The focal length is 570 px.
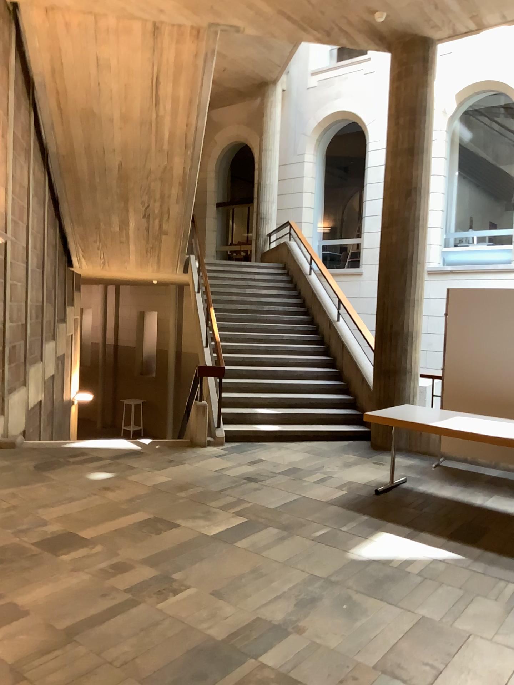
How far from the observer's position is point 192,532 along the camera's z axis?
4023mm

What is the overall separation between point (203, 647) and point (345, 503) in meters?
2.25

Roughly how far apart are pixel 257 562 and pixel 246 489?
1.37 m

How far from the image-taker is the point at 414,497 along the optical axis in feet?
16.0

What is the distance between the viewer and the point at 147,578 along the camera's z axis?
3336 mm

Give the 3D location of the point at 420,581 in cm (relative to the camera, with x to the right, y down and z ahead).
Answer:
(98, 147, 342)

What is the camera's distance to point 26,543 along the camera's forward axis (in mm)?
3719

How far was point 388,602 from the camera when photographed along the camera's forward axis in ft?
10.4

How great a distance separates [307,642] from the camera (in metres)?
2.75

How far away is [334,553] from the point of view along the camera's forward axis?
376 centimetres

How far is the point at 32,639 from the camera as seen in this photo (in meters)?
2.71

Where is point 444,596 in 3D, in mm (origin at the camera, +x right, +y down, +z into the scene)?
(1068, 1483, 3242)

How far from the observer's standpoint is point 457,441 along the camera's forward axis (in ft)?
15.2

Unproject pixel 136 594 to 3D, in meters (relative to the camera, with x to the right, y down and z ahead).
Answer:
(-0.66, 1.43, 3.15)
